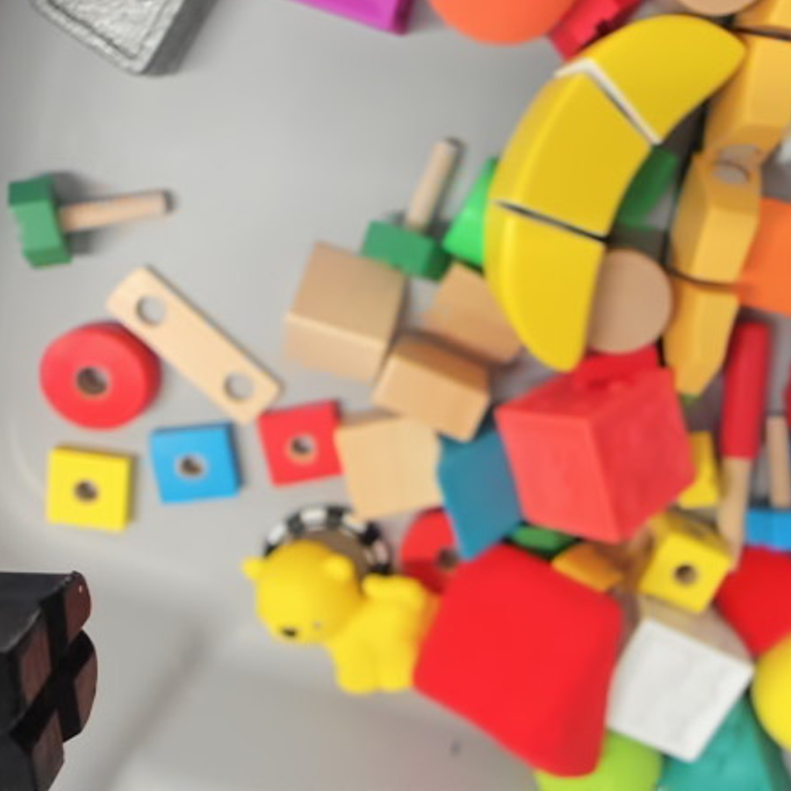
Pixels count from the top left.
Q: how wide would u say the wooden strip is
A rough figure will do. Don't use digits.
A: three centimetres
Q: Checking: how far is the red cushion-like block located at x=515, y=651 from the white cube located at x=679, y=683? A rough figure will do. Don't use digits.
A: eight centimetres
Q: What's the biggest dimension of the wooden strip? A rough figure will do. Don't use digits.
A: eight centimetres
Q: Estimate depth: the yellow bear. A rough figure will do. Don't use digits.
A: forty-one centimetres
